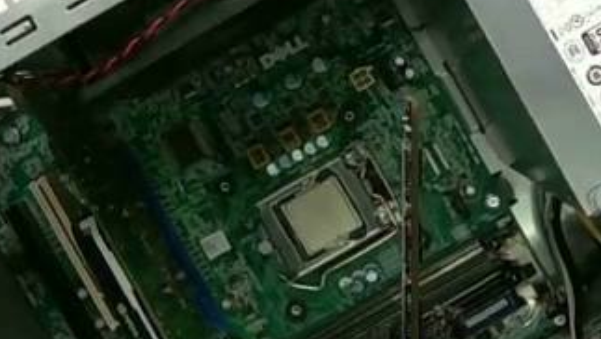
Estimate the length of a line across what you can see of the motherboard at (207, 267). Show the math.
True size ≈ 24.1 cm
Edges: (55, 338), (473, 145)
Size in pixels = √((473 − 55)² + (338 − 145)²) = 460 px
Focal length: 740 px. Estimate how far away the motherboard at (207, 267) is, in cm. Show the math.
Depth = focal length × true size ÷ size in pixels = 740 × 24.1 ÷ 460 = 38.8 cm
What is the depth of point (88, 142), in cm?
34.7
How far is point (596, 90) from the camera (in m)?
0.248
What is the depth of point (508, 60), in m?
0.248
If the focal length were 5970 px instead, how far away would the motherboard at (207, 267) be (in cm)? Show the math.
Depth = focal length × true size ÷ size in pixels = 5970 × 24.1 ÷ 460 = 312.8 cm
